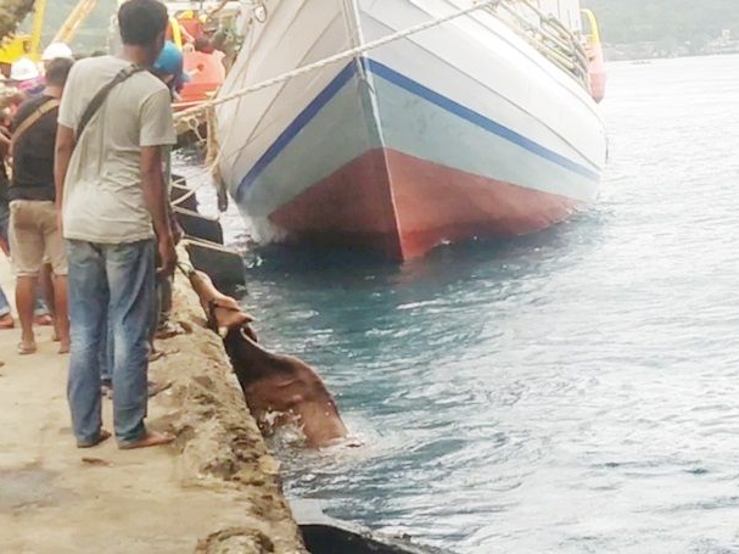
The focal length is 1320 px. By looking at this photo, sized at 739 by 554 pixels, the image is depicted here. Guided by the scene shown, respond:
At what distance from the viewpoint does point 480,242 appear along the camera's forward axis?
16.0 metres

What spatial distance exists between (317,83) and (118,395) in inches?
365

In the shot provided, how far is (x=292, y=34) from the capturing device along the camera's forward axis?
14163 millimetres

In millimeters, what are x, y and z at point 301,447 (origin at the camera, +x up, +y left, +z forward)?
(-981, 392, 7605)

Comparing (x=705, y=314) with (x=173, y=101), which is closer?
(x=173, y=101)

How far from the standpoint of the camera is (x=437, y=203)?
48.9 feet

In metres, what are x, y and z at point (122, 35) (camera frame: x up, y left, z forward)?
(0.91, 0.93, 5.00)

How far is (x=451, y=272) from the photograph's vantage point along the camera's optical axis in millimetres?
14532

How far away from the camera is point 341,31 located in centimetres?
1364

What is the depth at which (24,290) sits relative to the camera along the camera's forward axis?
700cm

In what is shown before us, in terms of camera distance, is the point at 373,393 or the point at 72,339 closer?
the point at 72,339

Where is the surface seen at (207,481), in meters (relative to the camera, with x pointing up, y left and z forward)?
(-0.74, 0.58, 4.77)

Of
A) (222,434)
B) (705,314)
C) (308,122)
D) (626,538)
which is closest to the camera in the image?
(222,434)

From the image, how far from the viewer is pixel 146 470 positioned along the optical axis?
4.95 metres

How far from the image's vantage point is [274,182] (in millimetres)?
15775

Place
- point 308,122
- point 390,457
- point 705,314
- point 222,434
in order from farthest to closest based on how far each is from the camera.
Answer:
point 308,122 > point 705,314 > point 390,457 > point 222,434

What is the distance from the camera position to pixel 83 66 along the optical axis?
4.97 meters

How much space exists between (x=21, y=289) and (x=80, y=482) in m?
2.43

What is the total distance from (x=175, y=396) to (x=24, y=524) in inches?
62.6

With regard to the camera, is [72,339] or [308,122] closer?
[72,339]

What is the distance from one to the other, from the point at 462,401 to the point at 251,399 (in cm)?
211

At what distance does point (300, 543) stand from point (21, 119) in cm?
320

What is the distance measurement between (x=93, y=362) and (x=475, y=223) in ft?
35.3
